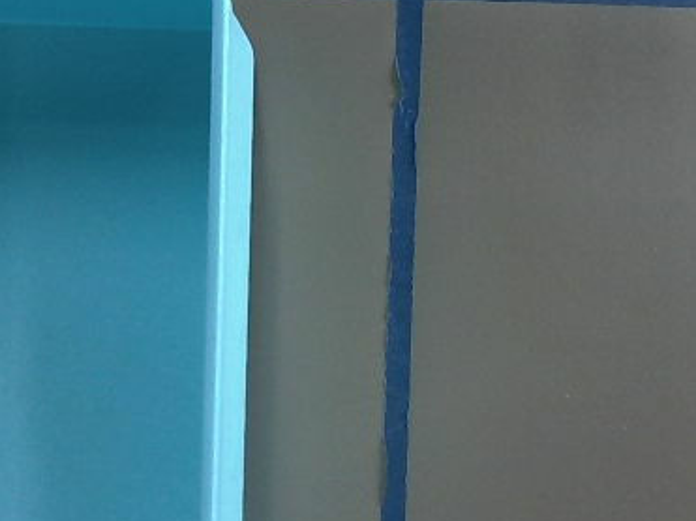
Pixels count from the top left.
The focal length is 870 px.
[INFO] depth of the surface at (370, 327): 35.2 centimetres
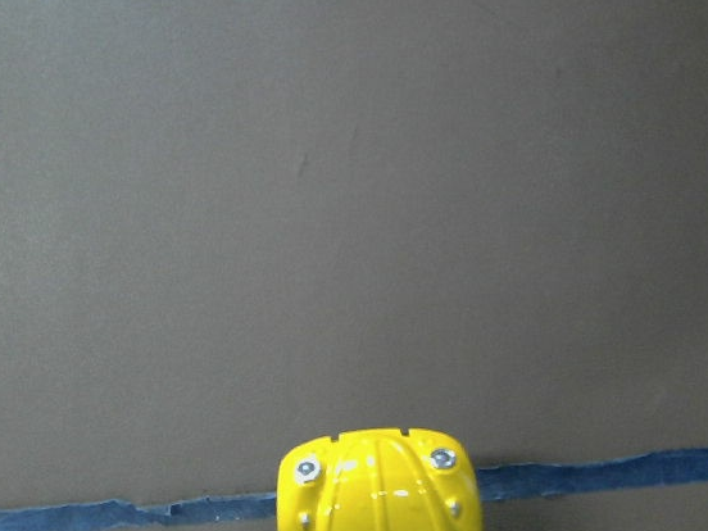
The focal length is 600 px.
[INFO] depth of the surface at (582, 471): 18.2 centimetres
